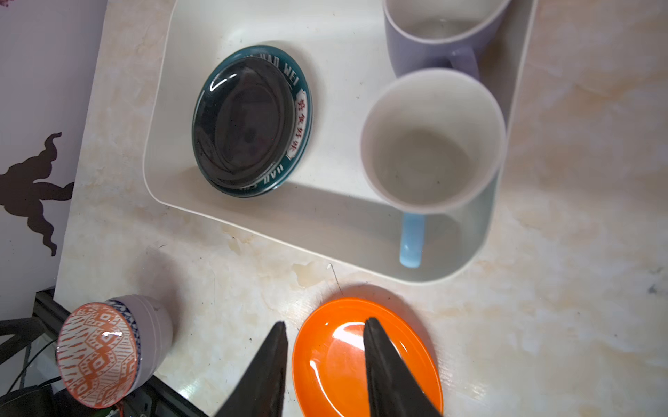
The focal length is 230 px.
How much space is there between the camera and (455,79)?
0.454 feet

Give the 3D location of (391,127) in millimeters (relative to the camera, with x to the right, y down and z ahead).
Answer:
(49, -50, 175)

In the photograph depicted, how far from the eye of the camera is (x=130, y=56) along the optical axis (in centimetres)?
43.9

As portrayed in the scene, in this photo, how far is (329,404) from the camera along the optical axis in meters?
0.26

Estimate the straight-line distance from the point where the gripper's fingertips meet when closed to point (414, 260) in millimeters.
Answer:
85

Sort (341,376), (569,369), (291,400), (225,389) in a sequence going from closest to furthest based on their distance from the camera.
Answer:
1. (569,369)
2. (341,376)
3. (291,400)
4. (225,389)

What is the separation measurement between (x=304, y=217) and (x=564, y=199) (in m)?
0.24

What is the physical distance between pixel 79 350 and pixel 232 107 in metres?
0.36

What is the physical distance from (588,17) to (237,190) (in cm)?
37.6

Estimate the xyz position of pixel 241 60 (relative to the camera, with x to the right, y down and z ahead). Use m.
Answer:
(-0.107, -0.165, 0.300)

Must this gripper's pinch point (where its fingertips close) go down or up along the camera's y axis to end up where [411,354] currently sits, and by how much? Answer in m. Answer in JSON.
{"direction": "down", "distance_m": 0.090}

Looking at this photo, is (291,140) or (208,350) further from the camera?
(208,350)

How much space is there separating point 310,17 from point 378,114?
0.710 feet

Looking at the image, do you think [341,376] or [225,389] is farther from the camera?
[225,389]

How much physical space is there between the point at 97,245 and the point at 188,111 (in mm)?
329

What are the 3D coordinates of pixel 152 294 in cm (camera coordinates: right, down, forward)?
(-27.7, 14.6, 37.6)

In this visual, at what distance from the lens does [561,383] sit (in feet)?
0.63

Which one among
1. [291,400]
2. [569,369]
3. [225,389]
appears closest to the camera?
[569,369]

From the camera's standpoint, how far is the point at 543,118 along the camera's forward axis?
0.21 meters

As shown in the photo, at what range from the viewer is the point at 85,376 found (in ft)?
1.00

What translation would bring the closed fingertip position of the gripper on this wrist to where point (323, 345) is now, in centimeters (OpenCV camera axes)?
(-0.2, 10.7, 17.3)

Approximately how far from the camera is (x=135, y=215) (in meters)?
0.40

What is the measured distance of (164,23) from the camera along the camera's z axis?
0.41 meters

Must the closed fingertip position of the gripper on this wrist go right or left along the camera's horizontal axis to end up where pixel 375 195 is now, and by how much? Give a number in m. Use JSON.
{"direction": "right", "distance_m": 0.055}

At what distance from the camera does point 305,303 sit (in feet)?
0.92

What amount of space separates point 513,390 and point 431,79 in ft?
0.83
